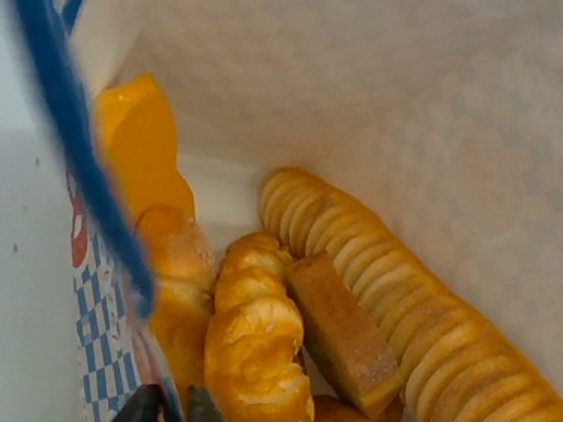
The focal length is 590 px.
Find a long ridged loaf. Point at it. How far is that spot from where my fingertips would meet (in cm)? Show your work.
Where the fingertips would meet: pixel (179, 388), depth ~ 14.8 cm
Long ridged loaf: pixel (458, 379), depth ~ 26.1 cm
Forward = object depth - fingertip depth = 26.1 - 14.8 = 11.3 cm
Right of the fingertips ~ 11.9 cm
Down from the fingertips ~ 1.5 cm
Total distance = sqrt(forward**2 + right**2 + down**2) = sqrt(11.3**2 + 11.9**2 + 1.5**2) = 16.5 cm
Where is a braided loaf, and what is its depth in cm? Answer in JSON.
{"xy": [263, 362], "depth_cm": 22.8}
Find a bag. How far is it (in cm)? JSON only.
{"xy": [397, 60], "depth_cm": 26.3}
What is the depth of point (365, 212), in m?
0.357
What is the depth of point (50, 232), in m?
0.386
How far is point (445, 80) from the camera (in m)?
0.280
